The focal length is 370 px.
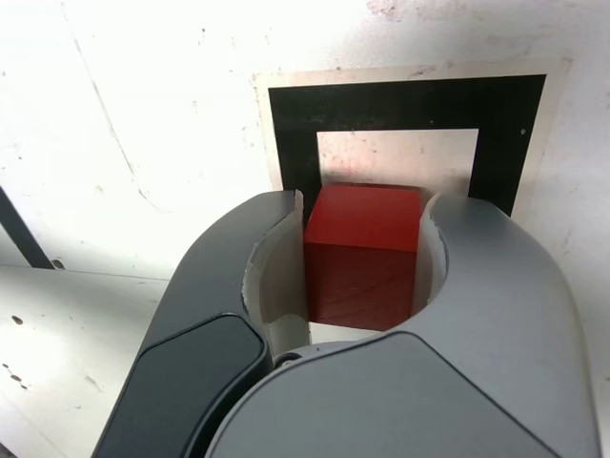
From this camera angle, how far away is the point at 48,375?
35.0 centimetres

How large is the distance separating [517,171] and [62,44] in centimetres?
19.2

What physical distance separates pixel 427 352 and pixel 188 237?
16.5 cm

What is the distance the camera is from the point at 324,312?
134 millimetres

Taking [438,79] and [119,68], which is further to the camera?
[119,68]

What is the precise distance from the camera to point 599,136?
0.427ft

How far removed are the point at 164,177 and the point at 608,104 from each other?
0.181 metres

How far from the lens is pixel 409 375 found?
2.23 inches

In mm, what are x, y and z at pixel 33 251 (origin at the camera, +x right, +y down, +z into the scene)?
(-175, 14, 241)

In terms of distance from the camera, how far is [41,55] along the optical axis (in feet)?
0.521

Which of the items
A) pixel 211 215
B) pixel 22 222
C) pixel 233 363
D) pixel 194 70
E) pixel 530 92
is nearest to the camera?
pixel 233 363

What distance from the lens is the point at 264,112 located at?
15.2 centimetres

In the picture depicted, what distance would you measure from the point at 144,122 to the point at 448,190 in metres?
0.136

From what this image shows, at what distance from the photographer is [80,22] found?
147mm

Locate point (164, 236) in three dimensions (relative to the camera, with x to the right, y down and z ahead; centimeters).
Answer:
(-7.6, 0.4, 20.6)

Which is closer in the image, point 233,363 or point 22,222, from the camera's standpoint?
point 233,363

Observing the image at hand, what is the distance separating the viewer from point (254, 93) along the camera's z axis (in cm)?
14.8

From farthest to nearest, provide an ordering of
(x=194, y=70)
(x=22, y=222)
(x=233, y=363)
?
(x=22, y=222) → (x=194, y=70) → (x=233, y=363)

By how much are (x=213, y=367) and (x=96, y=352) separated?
291 mm

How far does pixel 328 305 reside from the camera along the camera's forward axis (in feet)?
0.432

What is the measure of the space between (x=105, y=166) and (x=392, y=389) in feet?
0.596

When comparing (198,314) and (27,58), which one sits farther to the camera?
(27,58)

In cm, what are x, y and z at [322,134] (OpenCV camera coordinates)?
(0.8, -3.9, 15.2)
